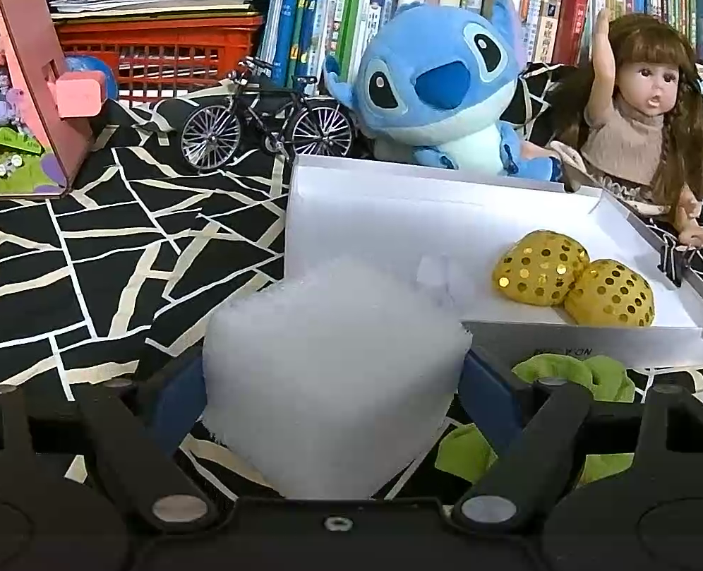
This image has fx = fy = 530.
what is distance of the white foam cube at <333, 369> to the camera
(A) 3 inches (B) 5 inches
(B) 5 inches
How far away does point <481, 10> sit from the point where this was shot?
(A) 21 inches (B) 14 inches (C) 10 inches (D) 7 inches
(A) 21 inches
Which sits in front relative to the camera, point <696, 73> or point <288, 465>?
(A) point <288, 465> (B) point <696, 73>
(A) point <288, 465>
